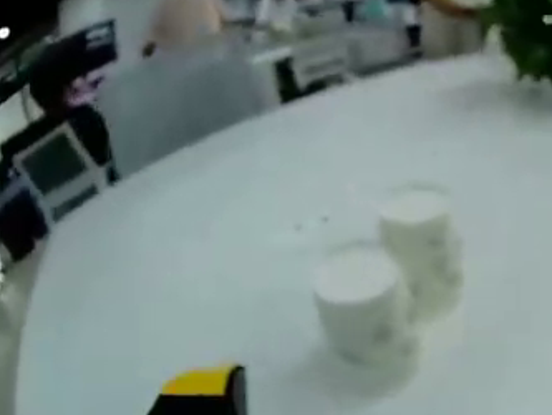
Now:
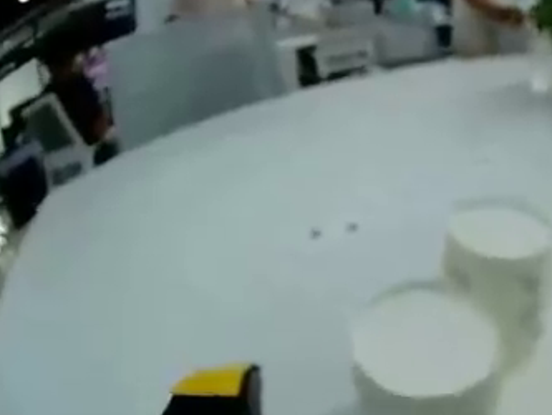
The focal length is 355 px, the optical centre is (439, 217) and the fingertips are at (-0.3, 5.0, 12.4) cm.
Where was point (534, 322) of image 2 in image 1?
[447, 272]
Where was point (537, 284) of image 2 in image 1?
[443, 242]
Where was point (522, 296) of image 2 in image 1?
[433, 250]
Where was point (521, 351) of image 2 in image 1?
[443, 296]
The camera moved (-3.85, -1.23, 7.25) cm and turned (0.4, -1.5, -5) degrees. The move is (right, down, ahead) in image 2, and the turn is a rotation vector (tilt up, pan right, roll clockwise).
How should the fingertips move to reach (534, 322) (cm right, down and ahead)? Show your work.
In image 1: (447, 272)
Lens distortion: small
With the camera's turn undone = (447, 272) rotated by (-0.4, 1.5, 5) degrees = (451, 275)
Shift in x = 451 - 534 = -83 px
Pixels from centre = 451 - 439 = 12 px
Depth = (focal length · move right - pixels from centre · move ahead) / shift = (355 · (-3.85) - 12 · 7.25) / (-83) = (-1366.75 - 87) / (-83) = -1453.75 / (-83) = 17.5 cm
Right of the camera ≈ 5.0 cm
Down from the camera ≈ 5.5 cm
From the fingertips = (right, down, depth) - fingertips = (5.0, 5.5, 17.5) - (-0.3, 5.0, 12.4) = (5.3, 0.5, 5.1) cm
Would closing now pinch that exact spot? no
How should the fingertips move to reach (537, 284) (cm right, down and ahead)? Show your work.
In image 1: (443, 242)
Lens distortion: small
With the camera's turn undone = (443, 242) rotated by (-0.4, 1.5, 5) degrees = (450, 245)
Shift in x = 450 - 537 = -87 px
Pixels from centre = 450 - 439 = 11 px
Depth = (focal length · move right - pixels from centre · move ahead) / shift = (355 · (-3.85) - 11 · 7.25) / (-87) = (-1366.75 - 79.75) / (-87) = -1446.5 / (-87) = 16.6 cm
Right of the camera ≈ 4.8 cm
Down from the camera ≈ 3.3 cm
From the fingertips = (right, down, depth) - fingertips = (4.8, 3.3, 16.6) - (-0.3, 5.0, 12.4) = (5.1, -1.7, 4.2) cm
Would closing now pinch that exact spot? no
